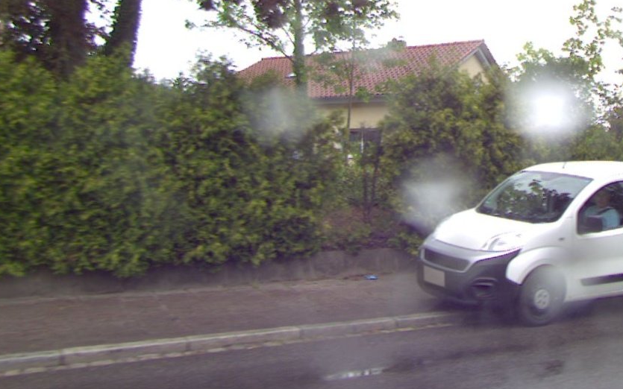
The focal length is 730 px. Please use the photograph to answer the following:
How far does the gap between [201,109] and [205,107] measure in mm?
89

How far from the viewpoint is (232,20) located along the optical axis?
20890 millimetres

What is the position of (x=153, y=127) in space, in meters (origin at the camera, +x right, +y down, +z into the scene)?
(-1.84, -0.78, 9.09)

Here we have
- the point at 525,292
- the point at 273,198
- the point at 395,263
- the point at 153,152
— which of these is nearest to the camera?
the point at 525,292

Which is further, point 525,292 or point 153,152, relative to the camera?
point 153,152

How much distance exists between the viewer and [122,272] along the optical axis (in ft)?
30.6

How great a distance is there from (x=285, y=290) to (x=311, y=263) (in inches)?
42.4

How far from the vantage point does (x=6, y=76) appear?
28.7ft

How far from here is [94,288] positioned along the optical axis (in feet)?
30.3

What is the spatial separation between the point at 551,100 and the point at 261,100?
5.67 metres

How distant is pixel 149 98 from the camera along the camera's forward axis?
30.1 feet

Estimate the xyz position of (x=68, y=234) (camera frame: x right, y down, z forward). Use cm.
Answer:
(-275, 43, 902)

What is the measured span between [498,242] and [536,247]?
42 centimetres

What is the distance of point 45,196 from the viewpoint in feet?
28.9

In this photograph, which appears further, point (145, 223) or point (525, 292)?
point (145, 223)

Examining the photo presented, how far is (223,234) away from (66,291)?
6.12 ft

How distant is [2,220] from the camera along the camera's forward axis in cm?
877

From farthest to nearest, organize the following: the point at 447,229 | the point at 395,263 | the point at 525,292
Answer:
the point at 395,263 > the point at 447,229 > the point at 525,292

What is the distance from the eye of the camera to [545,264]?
7.60 metres

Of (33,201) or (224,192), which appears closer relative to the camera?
(33,201)

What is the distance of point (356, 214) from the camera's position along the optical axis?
42.1ft

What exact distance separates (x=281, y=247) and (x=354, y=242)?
112 cm

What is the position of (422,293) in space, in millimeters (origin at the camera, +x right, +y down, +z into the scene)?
(1316, 1128, 8602)
